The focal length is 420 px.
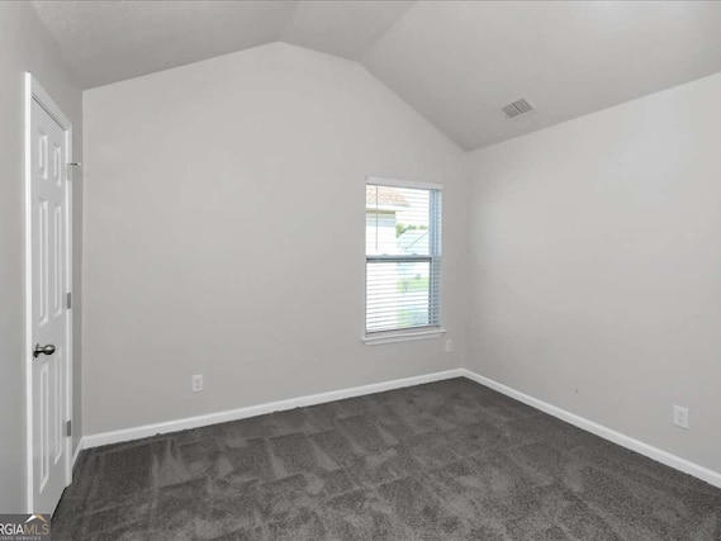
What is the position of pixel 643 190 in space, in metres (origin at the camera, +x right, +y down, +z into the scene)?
(1.87, -0.53, 2.71)

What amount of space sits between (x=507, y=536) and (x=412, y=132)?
3.33 m

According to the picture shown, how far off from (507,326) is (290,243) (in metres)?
2.12

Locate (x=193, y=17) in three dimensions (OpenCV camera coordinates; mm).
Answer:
(-951, -1446, 2424)

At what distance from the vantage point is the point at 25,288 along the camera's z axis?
5.75 ft

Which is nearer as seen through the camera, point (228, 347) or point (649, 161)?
point (649, 161)

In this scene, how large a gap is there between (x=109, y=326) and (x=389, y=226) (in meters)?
2.41

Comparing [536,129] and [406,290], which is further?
[406,290]

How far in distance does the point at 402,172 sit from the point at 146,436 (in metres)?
3.03

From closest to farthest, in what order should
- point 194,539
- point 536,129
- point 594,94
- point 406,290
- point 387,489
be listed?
point 194,539
point 387,489
point 594,94
point 536,129
point 406,290

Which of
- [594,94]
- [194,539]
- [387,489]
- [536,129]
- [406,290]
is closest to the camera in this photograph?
[194,539]

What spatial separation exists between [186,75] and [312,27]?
39.4 inches

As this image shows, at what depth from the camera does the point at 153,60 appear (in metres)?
2.79

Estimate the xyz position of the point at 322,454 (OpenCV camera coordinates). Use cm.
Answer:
(-25, 123, 282)

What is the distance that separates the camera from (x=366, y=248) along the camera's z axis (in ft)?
12.8

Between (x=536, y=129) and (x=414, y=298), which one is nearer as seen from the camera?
(x=536, y=129)

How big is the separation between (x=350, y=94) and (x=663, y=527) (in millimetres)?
3690

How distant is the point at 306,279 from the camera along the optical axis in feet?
11.9

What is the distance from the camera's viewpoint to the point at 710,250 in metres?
2.37

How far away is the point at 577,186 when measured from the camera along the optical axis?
317cm

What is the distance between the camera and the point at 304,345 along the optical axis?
11.9 ft

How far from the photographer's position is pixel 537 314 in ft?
11.6

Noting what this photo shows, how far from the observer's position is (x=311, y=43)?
3.46 metres
